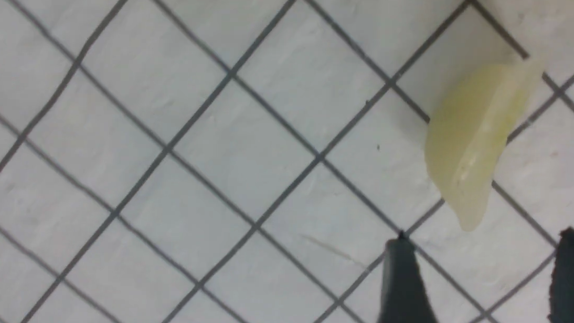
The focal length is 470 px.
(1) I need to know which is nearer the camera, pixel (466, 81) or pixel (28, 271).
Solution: Comparing pixel (466, 81) and pixel (28, 271), the smaller distance from the camera belongs to pixel (466, 81).
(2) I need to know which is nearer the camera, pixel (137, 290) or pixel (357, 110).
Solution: Comparing pixel (137, 290) and pixel (357, 110), the smaller distance from the camera belongs to pixel (357, 110).
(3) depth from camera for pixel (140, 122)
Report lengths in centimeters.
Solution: The distance from the camera to pixel (140, 122) is 20 cm.
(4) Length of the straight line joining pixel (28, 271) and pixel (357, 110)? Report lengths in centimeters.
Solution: Measured in 3D, the distance from pixel (28, 271) to pixel (357, 110) is 17 cm.
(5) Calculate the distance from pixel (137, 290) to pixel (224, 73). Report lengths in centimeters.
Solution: The 3D distance between pixel (137, 290) and pixel (224, 73) comes to 11 cm.
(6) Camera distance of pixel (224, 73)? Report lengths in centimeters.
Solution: The distance between the camera and pixel (224, 73) comes out to 19 cm.
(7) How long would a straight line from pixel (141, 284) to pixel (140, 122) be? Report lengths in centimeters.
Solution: A straight line from pixel (141, 284) to pixel (140, 122) would be 7 cm long.
